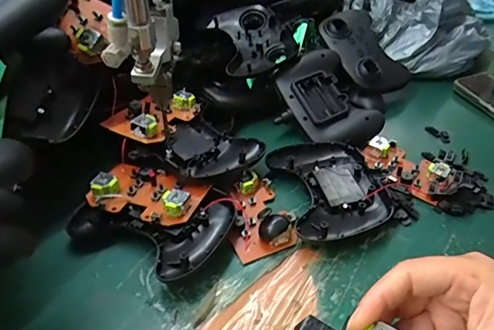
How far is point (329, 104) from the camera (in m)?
0.467
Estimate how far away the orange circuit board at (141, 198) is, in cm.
37.7
